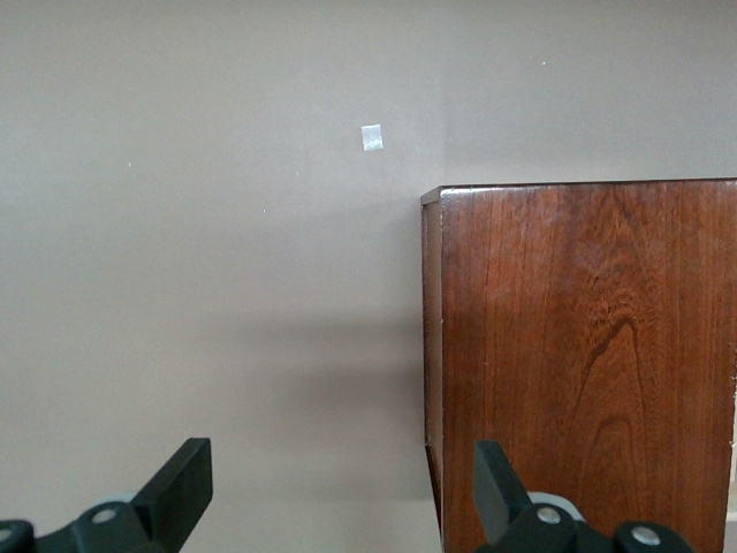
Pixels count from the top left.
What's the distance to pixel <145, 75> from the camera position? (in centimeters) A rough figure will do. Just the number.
55
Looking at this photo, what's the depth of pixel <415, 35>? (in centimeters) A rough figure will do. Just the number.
54
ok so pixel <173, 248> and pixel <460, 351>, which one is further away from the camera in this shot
pixel <173, 248>
